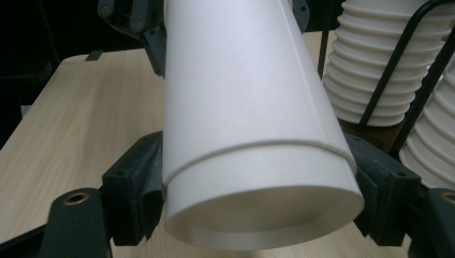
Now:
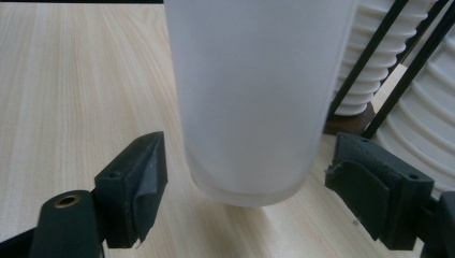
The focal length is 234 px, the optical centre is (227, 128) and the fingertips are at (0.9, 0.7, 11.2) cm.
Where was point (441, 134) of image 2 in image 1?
out of view
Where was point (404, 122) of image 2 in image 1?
[429, 127]
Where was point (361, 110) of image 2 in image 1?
[397, 121]
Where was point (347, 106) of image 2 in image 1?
[380, 118]
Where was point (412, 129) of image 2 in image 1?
[437, 133]
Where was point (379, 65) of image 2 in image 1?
[406, 78]
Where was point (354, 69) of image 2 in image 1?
[379, 84]
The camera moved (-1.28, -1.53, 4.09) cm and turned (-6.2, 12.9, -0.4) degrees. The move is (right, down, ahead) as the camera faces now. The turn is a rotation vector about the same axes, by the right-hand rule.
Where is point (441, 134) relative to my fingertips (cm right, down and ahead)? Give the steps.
Match in image 1: out of view, so can't triangulate
Depth ≈ 13.8 cm
Right of the camera ≈ 12.8 cm
Down from the camera ≈ 0.4 cm
Offset = (right, down, depth) − fingertips = (12.8, 0.4, 13.8) − (0.9, 0.7, 11.2) = (11.9, -0.3, 2.6) cm
Between the fingers? no
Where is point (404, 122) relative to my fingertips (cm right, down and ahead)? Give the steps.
Match in image 1: (429, 127)
Lens distortion: small
Without the rotation = (429, 127) rotated by (6.2, -12.9, 0.4) degrees = (352, 104)
Parallax in x = 352 − 404 = -52 px
Pixels from centre = 352 − 227 = 125 px
Depth = (focal length × move right − pixels from centre × move ahead) / parallax = (234 × (-1.28) − 125 × 4.09) / (-52) = (-299.52 − 511.25) / (-52) = -810.77 / (-52) = 15.6 cm
Right of the camera = (x − centre x) × depth / focal length = (404 − 227) × 15.6 / 234 = 11.8 cm
Down from the camera = (y − centre y) × depth / focal length = (122 − 128) × 15.6 / 234 = -0.4 cm
Offset = (right, down, depth) − fingertips = (11.8, -0.4, 15.6) − (0.9, 0.7, 11.2) = (10.9, -1.1, 4.4) cm
Between the fingers? no
